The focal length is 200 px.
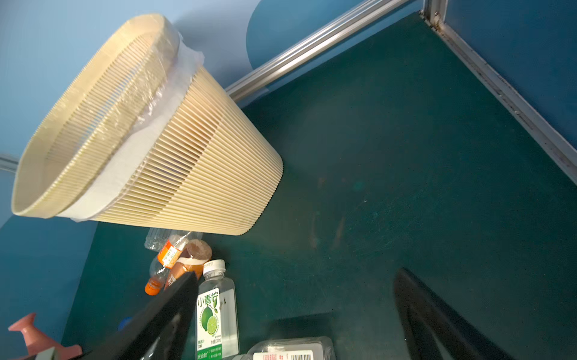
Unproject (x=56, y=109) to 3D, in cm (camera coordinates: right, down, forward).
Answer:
(-35.6, -7.9, 30.9)

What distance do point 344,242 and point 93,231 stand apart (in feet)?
2.842

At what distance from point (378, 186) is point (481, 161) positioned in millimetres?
140

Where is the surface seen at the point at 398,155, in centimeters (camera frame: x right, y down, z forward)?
(18.5, -1.6, 34.3)

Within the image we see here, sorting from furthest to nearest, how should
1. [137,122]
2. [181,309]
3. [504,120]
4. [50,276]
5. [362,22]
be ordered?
[50,276] > [362,22] > [504,120] > [137,122] > [181,309]

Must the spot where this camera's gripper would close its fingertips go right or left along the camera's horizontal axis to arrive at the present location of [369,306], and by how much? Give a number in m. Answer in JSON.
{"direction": "right", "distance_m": 0.114}

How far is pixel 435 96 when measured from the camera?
352mm

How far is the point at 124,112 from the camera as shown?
18.2 centimetres

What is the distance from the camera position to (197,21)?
404 millimetres

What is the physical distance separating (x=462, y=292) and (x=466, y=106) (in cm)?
25.6

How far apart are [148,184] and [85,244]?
73.2 cm

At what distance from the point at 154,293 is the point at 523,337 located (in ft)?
1.897

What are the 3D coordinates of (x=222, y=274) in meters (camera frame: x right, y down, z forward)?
(-0.130, 0.198, 0.394)

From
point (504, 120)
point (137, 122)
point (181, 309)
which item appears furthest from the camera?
point (504, 120)

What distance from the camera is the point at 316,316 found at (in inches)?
12.14

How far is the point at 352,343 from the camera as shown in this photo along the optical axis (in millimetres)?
277

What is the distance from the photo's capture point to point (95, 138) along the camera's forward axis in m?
0.174

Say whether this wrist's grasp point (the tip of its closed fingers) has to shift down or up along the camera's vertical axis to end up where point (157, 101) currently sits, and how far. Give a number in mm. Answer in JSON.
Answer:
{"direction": "up", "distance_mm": 109}

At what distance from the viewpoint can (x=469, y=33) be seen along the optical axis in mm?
378

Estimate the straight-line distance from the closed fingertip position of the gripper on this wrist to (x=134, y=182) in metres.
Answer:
0.203

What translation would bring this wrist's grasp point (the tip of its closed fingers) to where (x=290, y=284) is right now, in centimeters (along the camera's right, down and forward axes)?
(0.2, 13.9, 24.9)

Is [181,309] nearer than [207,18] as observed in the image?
Yes

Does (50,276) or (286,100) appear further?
(50,276)

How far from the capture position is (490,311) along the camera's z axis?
23.2cm

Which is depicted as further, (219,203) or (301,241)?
(301,241)

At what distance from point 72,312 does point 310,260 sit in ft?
2.454

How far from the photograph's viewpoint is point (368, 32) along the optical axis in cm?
46.9
